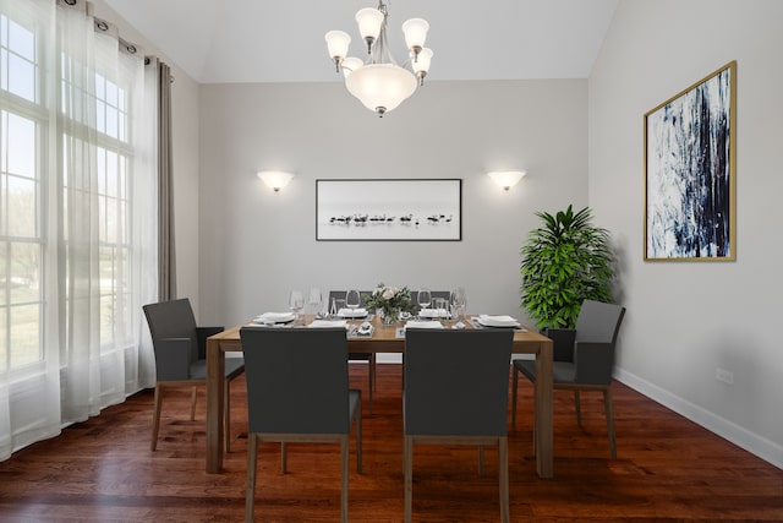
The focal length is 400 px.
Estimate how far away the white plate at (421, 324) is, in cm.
235.0
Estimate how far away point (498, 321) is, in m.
2.486
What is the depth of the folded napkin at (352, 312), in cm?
274.4
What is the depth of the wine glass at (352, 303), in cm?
268.8
